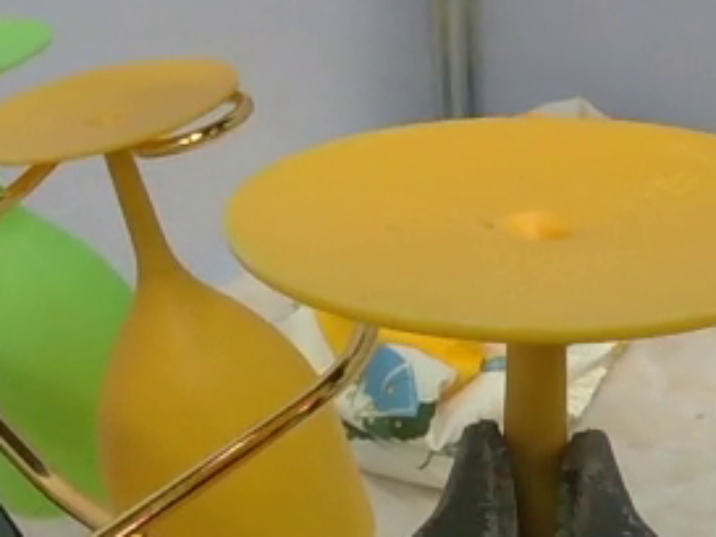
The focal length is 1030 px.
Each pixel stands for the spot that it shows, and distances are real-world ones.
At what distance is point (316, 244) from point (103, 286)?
1.029 feet

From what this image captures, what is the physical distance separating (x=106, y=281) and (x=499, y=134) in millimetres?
292

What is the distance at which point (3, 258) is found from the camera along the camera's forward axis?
0.389m

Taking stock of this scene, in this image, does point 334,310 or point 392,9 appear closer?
point 334,310

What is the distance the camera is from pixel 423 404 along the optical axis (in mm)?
522

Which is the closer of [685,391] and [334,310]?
[334,310]

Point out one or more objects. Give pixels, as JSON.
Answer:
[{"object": "wine glass", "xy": [541, 231]}]

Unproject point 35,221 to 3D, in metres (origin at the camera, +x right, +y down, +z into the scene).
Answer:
(-0.115, -0.017, 0.400)

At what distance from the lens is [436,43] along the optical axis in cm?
87.8

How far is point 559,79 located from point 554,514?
0.761 meters

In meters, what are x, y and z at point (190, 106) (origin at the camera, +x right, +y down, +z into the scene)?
(-0.043, -0.043, 0.288)

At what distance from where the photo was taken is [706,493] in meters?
0.515

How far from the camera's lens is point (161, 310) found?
31.7 centimetres

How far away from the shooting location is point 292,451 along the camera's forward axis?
0.324m

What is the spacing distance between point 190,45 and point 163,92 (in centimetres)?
42.6

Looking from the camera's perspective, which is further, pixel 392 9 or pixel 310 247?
pixel 392 9

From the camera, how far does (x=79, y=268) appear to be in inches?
16.08

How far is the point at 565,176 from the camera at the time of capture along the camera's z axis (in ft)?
0.439
